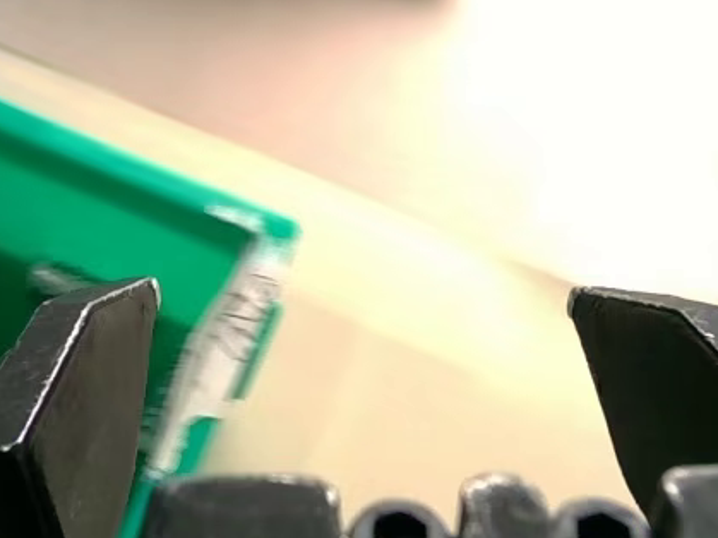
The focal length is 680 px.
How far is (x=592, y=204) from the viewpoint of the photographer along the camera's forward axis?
348 millimetres

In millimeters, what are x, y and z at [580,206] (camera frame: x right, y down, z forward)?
(110, -31, 345)

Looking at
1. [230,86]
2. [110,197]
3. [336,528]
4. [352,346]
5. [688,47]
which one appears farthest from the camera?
[688,47]

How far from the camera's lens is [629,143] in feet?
1.255

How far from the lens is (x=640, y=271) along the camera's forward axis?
0.334 metres

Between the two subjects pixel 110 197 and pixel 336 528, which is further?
pixel 110 197

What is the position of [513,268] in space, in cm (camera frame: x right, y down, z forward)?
(6.9, 0.0, 31.0)

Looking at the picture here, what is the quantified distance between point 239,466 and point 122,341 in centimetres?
14.8

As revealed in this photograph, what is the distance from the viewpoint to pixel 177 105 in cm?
30.4

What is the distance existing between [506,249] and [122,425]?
0.837ft

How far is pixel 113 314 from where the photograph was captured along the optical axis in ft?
0.262

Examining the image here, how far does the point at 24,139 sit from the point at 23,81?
0.382ft

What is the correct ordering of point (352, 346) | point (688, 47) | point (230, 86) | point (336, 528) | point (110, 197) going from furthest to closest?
point (688, 47)
point (230, 86)
point (352, 346)
point (110, 197)
point (336, 528)

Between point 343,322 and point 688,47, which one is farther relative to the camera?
point 688,47

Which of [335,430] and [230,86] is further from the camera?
[230,86]

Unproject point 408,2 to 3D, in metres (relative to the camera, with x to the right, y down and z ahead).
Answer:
(0.028, -0.152, 0.389)

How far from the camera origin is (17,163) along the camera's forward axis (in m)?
0.197

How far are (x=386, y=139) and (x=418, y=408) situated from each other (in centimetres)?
13.8

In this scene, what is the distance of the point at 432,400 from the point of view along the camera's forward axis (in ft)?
0.852

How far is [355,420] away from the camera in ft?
0.800

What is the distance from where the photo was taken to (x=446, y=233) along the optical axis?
309 millimetres

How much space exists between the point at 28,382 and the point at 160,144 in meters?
0.241

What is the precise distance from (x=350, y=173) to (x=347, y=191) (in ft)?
0.035
